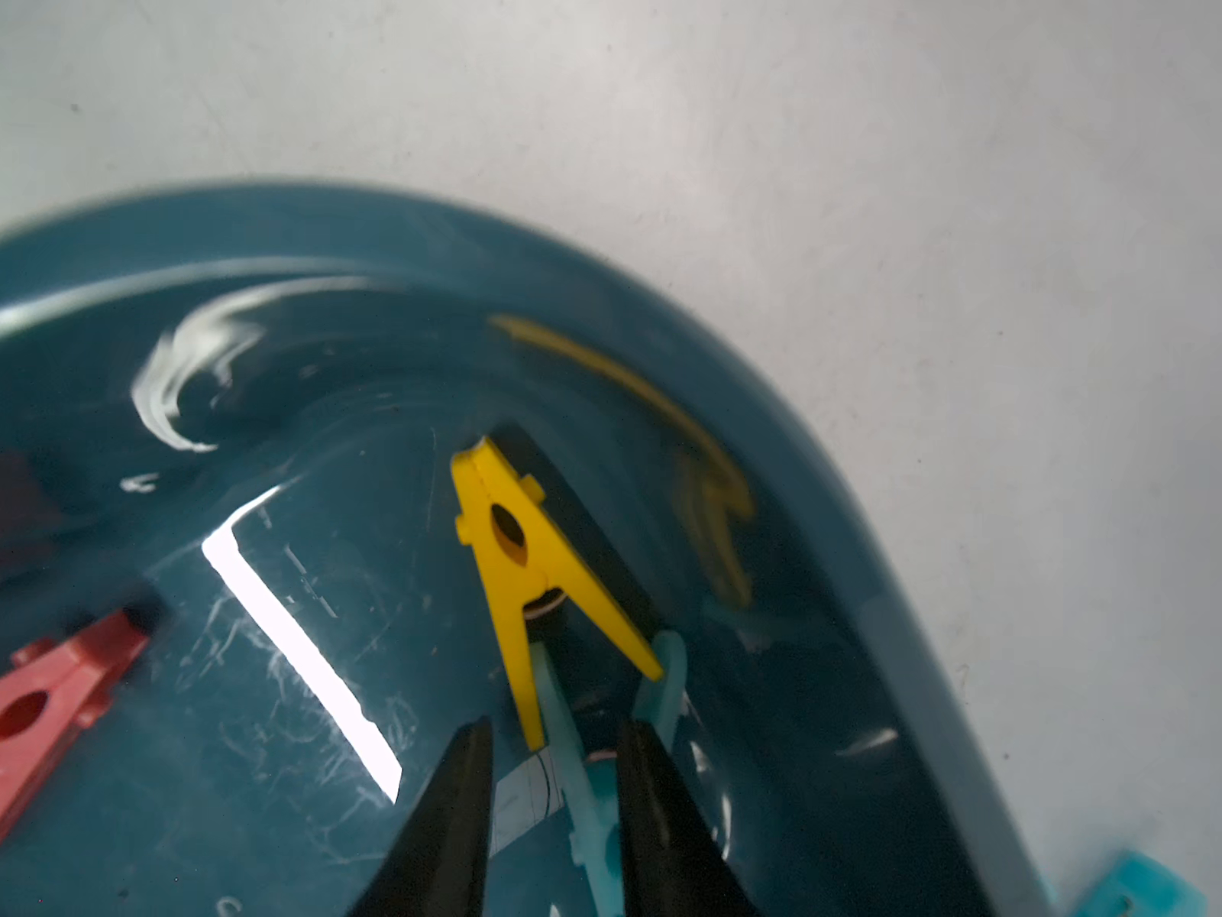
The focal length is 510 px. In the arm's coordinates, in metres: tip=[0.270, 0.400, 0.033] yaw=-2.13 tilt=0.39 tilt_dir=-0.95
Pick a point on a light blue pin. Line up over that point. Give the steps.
Light blue pin: at (587, 803)
Where the gripper would land: (558, 725)
Gap right in the picture ≈ 0.005 m
Gap up in the picture ≈ -0.014 m
Picture right, in the arm's axes = (cos(yaw), sin(yaw)) = (cos(-2.13), sin(-2.13)) = (-0.531, -0.848)
Picture up, in the arm's axes = (-sin(yaw), cos(yaw)) = (0.848, -0.531)
Move = gap right × picture right + gap up × picture up = 0.005 × (-0.531, -0.848) + (-0.014) × (0.848, -0.531) = (-0.015, 0.003) m
Goal = tip + move = (0.270, 0.400) + (-0.015, 0.003) = (0.255, 0.403) m
Length of the move = √((-0.015)² + 0.003²) = 0.015 m
Lined up before the move (within 0.02 m)? 0.015 < 0.02, so yes
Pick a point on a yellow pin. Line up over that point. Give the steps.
Yellow pin: at (524, 568)
Where the gripper would land: (558, 725)
Gap right in the picture ≈ -0.007 m
Gap up in the picture ≈ 0.031 m
Picture right, in the arm's axes = (cos(yaw), sin(yaw)) = (cos(-2.13), sin(-2.13)) = (-0.531, -0.848)
Picture up, in the arm's axes = (-sin(yaw), cos(yaw)) = (0.848, -0.531)
Move = gap right × picture right + gap up × picture up = -0.007 × (-0.531, -0.848) + 0.031 × (0.848, -0.531) = (0.030, -0.011) m
Goal = tip + move = (0.270, 0.400) + (0.030, -0.011) = (0.300, 0.389) m
Length of the move = √(0.030² + (-0.011)²) = 0.032 m
Lined up before the move (within 0.02 m)? 0.032 ≥ 0.02, so no
